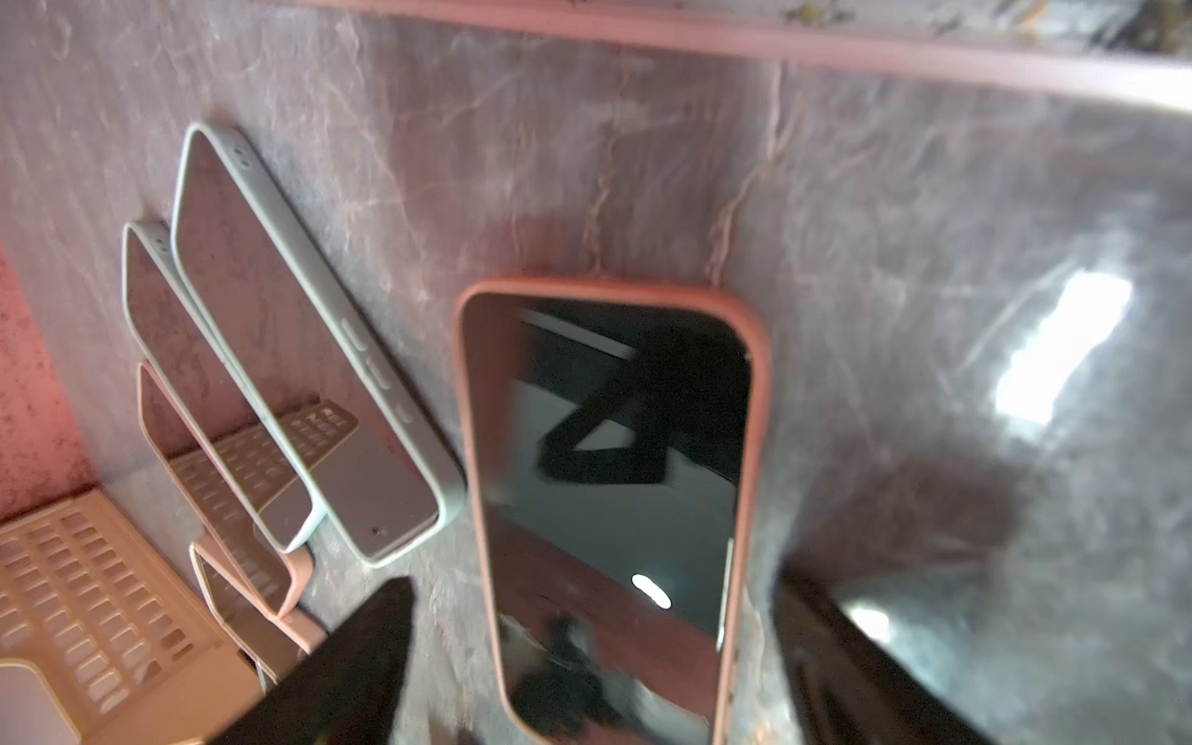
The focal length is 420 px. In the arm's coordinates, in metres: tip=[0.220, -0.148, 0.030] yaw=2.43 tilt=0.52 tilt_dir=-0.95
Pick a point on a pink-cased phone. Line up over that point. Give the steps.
Pink-cased phone: pixel (613, 484)
Spot straight below the gripper: (621, 555)
Offset right in the image ≈ -0.003 m
Offset up in the image ≈ 0.020 m
Image right, in the arm's axes = (cos(yaw), sin(yaw)) = (cos(2.43), sin(2.43)) = (-0.757, 0.653)
Image up, in the arm's axes = (-sin(yaw), cos(yaw)) = (-0.653, -0.757)
Move = offset right × image right + offset up × image up = -0.003 × (-0.757, 0.653) + 0.020 × (-0.653, -0.757) = (-0.011, -0.017) m
New position = tip + move = (0.220, -0.148) + (-0.011, -0.017) = (0.209, -0.165) m
Length of the move = √((-0.011)² + (-0.017)²) = 0.02025 m
Lined up already (within 0.02 m)? 0.02025 ≥ 0.02, so no
